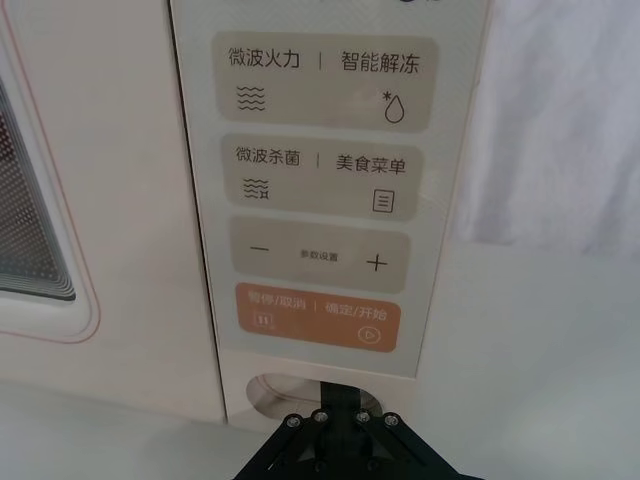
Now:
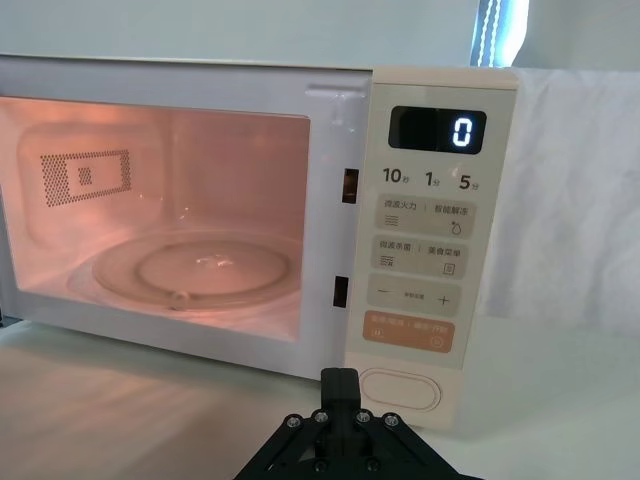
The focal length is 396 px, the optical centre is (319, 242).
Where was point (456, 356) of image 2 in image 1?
[406, 355]
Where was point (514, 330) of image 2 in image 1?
[508, 262]
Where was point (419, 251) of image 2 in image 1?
[319, 166]
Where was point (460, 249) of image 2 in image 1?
[404, 157]
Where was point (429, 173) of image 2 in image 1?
out of view
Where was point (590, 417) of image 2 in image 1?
[614, 398]
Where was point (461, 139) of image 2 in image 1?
out of view
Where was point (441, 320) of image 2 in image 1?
[374, 299]
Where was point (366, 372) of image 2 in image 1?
[255, 381]
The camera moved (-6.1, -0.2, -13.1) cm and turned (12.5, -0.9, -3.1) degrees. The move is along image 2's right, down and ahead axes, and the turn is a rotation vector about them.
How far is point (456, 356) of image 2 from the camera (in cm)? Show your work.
In image 1: (406, 355)
Lens distortion: small
With the camera's turn undone = (406, 355) rotated by (-12.5, 0.9, 3.1) degrees = (412, 462)
Parallax in y = 462 - 356 = 106 px
Pixels from centre = 462 - 242 = 220 px
Depth = (focal length * move down - pixels from centre * move ahead) / parallax = (396 * (-0.2) - 220 * (-13.1)) / 106 = (-79.2 - (-2882)) / 106 = 2802.8 / 106 = 26.4 cm
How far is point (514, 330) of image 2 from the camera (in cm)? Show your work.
In image 1: (508, 262)
Lens distortion: small
With the camera's turn undone = (508, 262) rotated by (-12.5, 0.9, 3.1) degrees = (519, 363)
Parallax in y = 363 - 330 = 33 px
Pixels from centre = 363 - 242 = 121 px
Depth = (focal length * move down - pixels from centre * move ahead) / parallax = (396 * (-0.2) - 121 * (-13.1)) / 33 = (-79.2 - (-1585.1)) / 33 = 1505.9 / 33 = 45.6 cm
